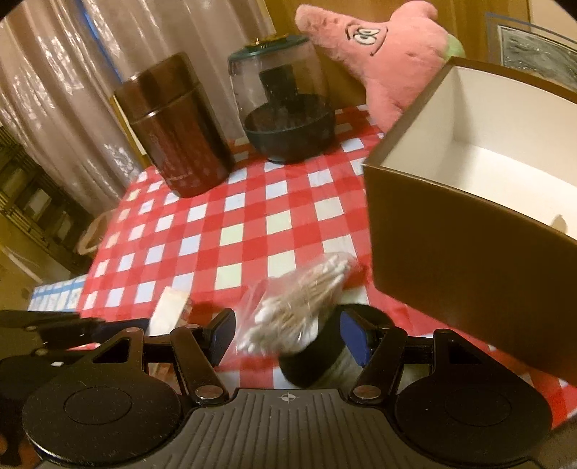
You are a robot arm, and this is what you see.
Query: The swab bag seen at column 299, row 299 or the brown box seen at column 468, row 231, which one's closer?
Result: the brown box
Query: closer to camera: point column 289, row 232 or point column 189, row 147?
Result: point column 289, row 232
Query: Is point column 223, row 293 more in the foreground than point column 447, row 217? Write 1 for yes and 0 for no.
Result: 0
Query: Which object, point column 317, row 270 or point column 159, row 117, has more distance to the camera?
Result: point column 159, row 117
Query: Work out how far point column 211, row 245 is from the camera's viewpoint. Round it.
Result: 29 cm
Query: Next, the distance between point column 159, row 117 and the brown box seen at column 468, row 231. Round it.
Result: 33 cm
